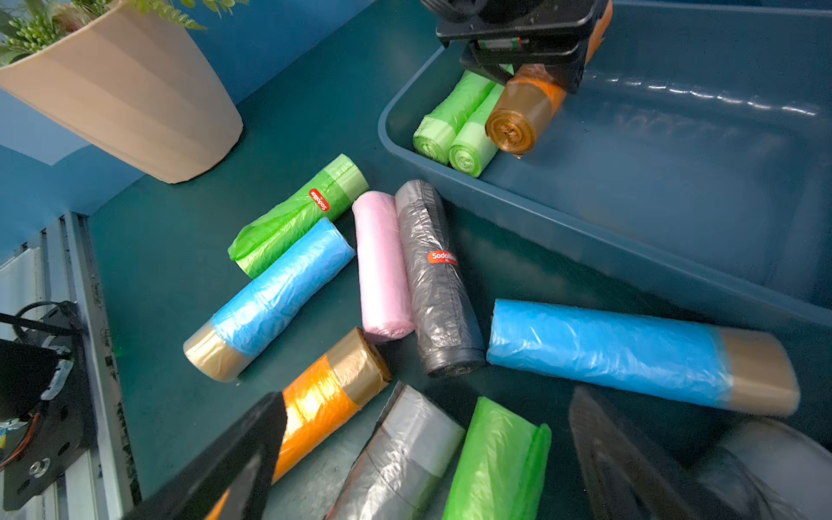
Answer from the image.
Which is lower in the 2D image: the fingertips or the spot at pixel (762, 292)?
the fingertips
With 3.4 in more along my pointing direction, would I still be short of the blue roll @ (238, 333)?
yes
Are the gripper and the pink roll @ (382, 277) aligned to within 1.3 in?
no
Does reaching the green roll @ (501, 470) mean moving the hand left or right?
right
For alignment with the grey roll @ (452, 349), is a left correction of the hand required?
no
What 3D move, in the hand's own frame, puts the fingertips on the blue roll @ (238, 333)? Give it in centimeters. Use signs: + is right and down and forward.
-15.4, 8.0, 12.6
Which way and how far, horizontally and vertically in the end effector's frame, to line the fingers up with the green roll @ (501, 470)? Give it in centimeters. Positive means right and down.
4.2, 8.3
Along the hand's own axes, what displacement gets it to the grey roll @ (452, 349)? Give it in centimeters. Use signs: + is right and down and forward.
1.9, 5.4, 8.4
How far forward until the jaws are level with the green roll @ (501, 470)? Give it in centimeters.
3.0
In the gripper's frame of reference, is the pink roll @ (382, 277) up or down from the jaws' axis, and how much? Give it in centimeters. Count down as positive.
4.0
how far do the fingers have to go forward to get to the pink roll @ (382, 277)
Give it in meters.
0.145
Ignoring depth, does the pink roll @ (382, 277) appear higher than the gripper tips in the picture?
yes
